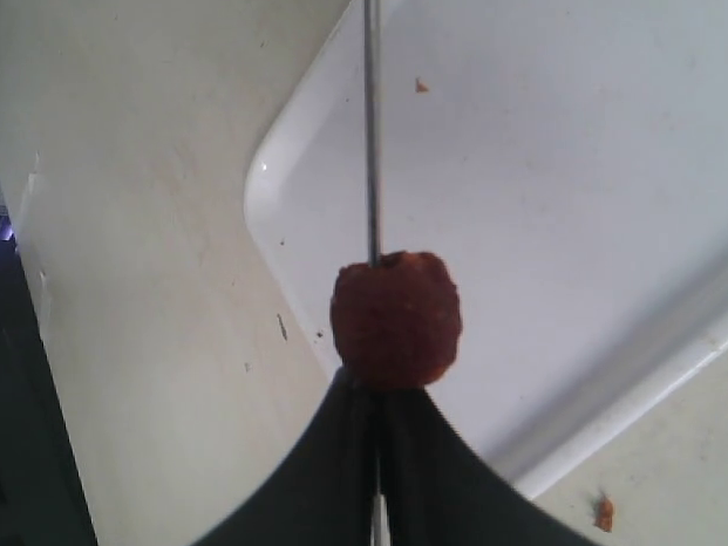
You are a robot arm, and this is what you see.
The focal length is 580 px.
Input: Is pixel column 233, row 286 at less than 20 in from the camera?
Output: Yep
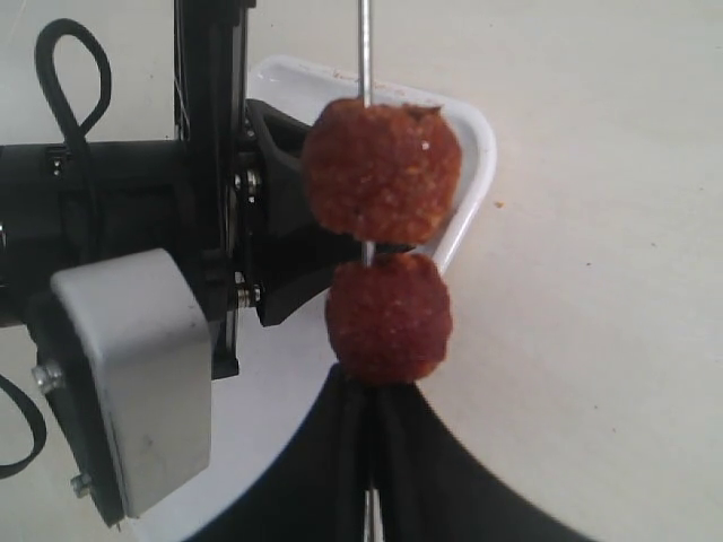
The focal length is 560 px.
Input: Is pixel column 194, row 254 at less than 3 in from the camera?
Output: Nope
